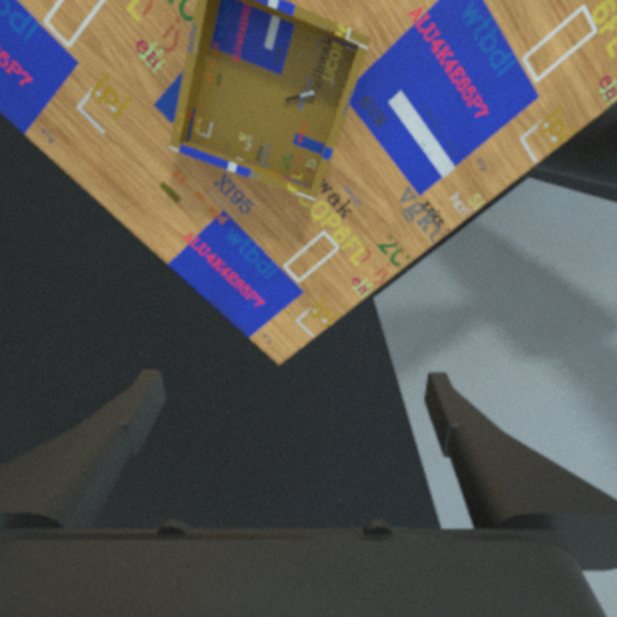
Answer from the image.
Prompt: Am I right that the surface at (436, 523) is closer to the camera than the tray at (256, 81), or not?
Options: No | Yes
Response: No

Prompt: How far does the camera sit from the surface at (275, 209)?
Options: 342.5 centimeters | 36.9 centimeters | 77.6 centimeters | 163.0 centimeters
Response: 36.9 centimeters

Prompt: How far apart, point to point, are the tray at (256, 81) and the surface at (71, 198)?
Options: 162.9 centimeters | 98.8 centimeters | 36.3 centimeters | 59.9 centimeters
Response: 98.8 centimeters

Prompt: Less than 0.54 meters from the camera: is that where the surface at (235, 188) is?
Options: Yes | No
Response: Yes

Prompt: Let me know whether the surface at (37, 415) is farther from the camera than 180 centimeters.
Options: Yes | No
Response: No

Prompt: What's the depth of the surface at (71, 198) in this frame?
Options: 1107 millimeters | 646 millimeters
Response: 1107 millimeters

